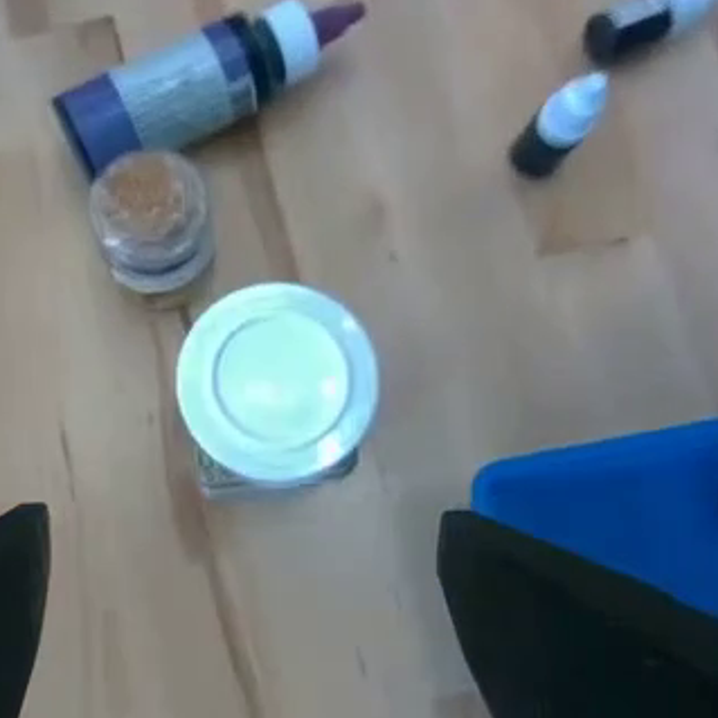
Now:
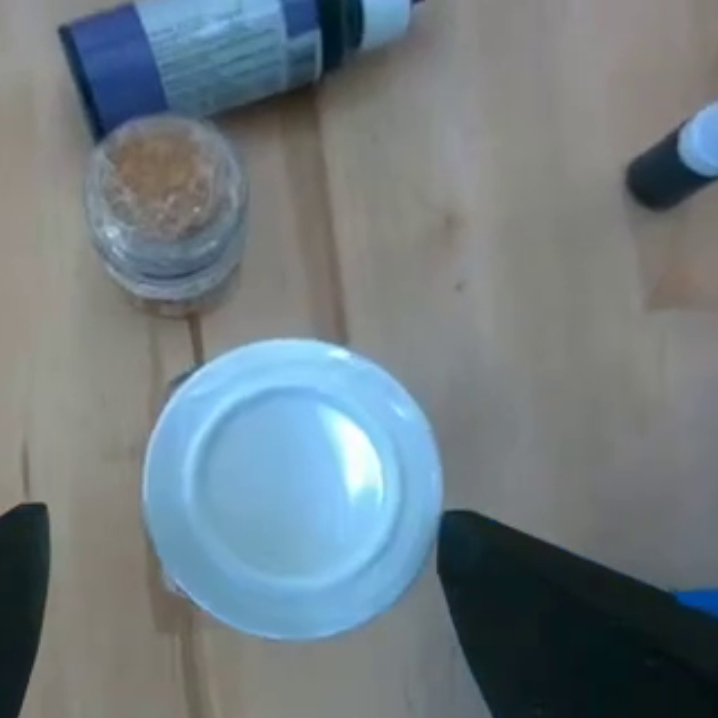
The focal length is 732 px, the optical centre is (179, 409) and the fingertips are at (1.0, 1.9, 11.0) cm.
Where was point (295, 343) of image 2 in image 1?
[258, 284]
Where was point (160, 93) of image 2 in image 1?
[135, 137]
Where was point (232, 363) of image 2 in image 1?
[217, 303]
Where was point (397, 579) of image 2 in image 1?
[358, 432]
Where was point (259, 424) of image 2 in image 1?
[250, 341]
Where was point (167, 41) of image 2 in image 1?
[135, 99]
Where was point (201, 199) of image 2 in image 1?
[177, 207]
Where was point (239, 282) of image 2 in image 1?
[216, 273]
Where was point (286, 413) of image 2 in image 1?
[262, 330]
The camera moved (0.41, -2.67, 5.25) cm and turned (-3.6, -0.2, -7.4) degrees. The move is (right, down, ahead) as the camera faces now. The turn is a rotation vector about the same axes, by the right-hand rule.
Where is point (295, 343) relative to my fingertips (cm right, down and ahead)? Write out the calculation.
In image 1: (258, 284)
Lens distortion: small
With the camera's turn undone = (258, 284) rotated by (3.6, 0.2, 7.4) degrees = (280, 248)
Shift in y = 248 - 343 = -95 px
Pixels from centre = 248 - 409 = -161 px
Depth = (focal length * move down - pixels from centre * move ahead) / shift = (732 * (-2.67) - (-161) * 5.25) / (-95) = (-1954.44 - (-845.25)) / (-95) = -1109.19 / (-95) = 11.7 cm
Right of the camera = (x - centre x) * depth / focal length = (295 - 179) * 11.7 / 732 = 1.9 cm
Down from the camera = (y - centre y) * depth / focal length = (343 - 409) * 11.7 / 732 = -1.1 cm
From the fingertips = (right, down, depth) - fingertips = (1.9, -1.1, 11.7) - (1.0, 1.9, 11.0) = (0.9, -3.0, 0.7) cm
Between the fingers? no
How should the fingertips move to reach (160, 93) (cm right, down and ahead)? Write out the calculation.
In image 1: (135, 137)
Lens distortion: small, but there's too little parallax to triangulate reliably
Depth by eye ≈ 19.8 cm
Right of the camera = (x - centre x) * depth / focal length = (160 - 179) * 19.8 / 732 = -0.5 cm
Down from the camera = (y - centre y) * depth / focal length = (93 - 409) * 19.8 / 732 = -8.5 cm
From the fingertips = (right, down, depth) - fingertips = (-0.5, -8.5, 19.8) - (1.0, 1.9, 11.0) = (-1.5, -10.4, 8.8) cm
Between the fingers? no
